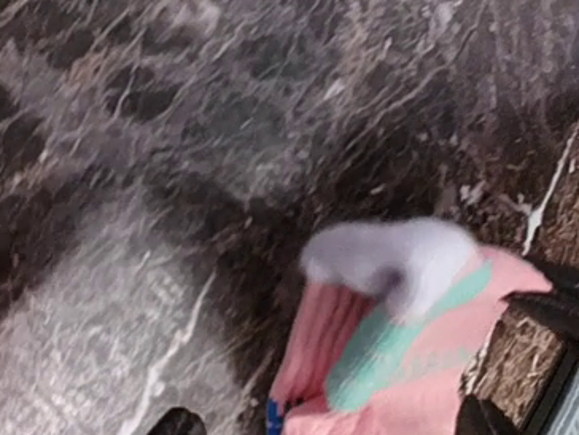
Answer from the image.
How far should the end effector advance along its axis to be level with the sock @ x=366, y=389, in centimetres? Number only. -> 3.2
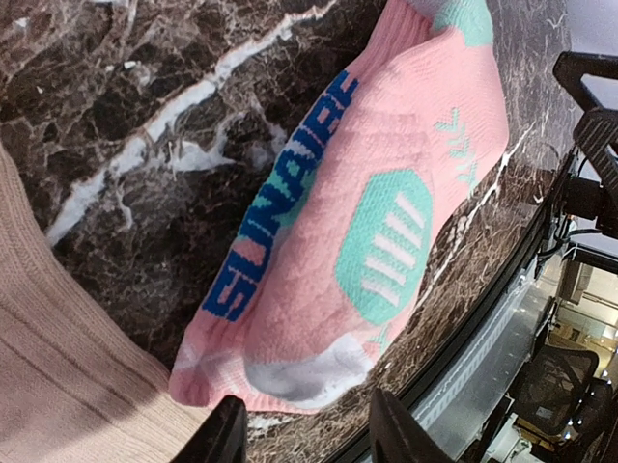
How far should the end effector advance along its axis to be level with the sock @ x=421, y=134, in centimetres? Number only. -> 4.7
